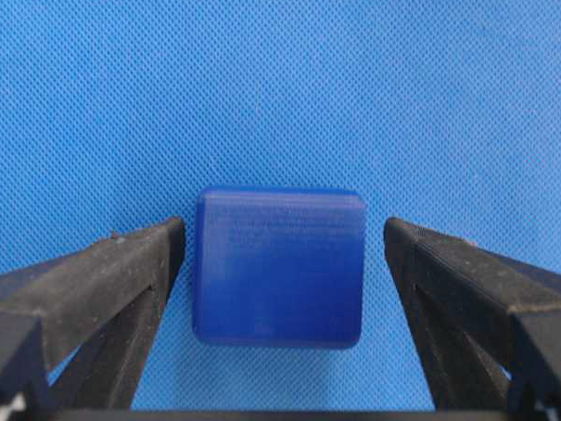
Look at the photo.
more distant of the point at <238, 10> / the point at <115, 390>: the point at <238, 10>
more distant of the point at <529, 382> / the point at <190, 350>: the point at <190, 350>
more distant of the point at <42, 156> / the point at <263, 300>: the point at <42, 156>
camera range to the point at <319, 309>: 138 millimetres
